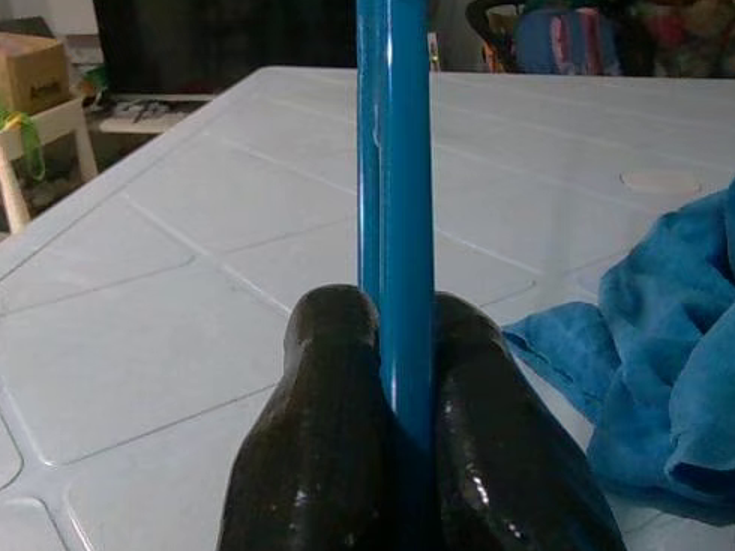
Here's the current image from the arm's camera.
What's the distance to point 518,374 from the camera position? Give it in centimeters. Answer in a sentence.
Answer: Point 518,374 is at a depth of 7.1 cm.
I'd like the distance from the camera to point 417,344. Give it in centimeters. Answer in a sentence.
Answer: Seen from the camera, point 417,344 lies at a depth of 7.0 cm.
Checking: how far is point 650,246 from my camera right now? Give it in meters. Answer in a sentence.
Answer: The range from the camera to point 650,246 is 0.253 m.
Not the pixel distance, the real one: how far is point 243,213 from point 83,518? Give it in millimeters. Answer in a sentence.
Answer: Point 83,518 lies at a distance from point 243,213 of about 228 mm.
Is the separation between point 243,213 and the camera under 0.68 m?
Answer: yes
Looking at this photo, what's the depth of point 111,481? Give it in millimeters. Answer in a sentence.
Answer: Point 111,481 sits 189 mm from the camera.
